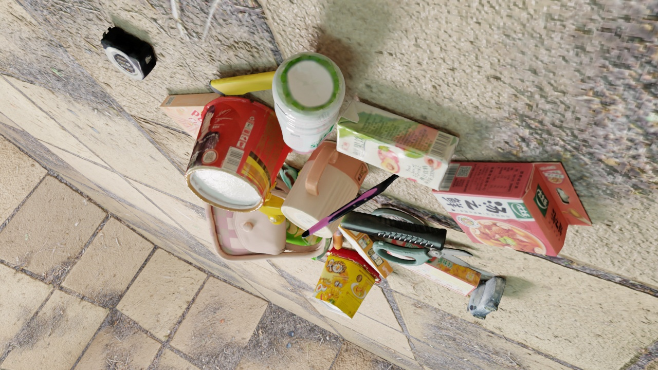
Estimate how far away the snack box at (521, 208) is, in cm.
50.4
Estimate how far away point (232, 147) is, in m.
0.589
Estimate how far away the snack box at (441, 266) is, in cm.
81.5
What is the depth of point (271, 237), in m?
0.830
